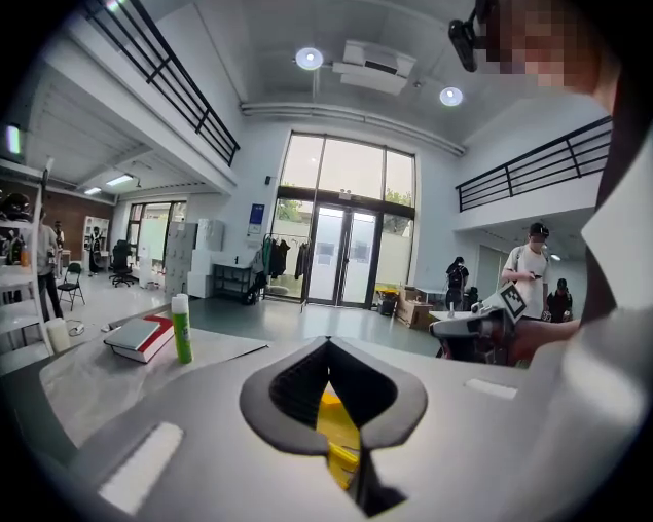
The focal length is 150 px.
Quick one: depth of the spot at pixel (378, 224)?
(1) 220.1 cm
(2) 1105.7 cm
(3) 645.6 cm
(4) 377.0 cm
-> 4
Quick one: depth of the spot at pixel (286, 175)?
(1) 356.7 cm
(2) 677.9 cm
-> 1
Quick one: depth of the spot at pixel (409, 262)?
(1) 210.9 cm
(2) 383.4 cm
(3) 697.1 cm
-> 2
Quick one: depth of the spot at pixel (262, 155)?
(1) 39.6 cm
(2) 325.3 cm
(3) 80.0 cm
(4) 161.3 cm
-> 2
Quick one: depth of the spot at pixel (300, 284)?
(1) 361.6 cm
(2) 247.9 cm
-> 1
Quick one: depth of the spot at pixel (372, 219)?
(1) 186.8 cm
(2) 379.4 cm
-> 2
